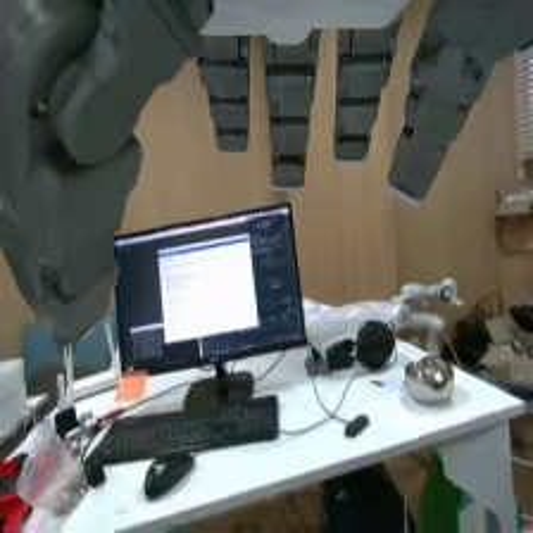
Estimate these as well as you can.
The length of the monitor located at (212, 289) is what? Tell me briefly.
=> Looks like 21.2 in.
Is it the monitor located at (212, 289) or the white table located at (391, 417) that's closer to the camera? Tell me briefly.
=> The white table, by the look of it.
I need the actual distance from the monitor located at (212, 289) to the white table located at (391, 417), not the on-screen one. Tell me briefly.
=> Close to 21.3 in.
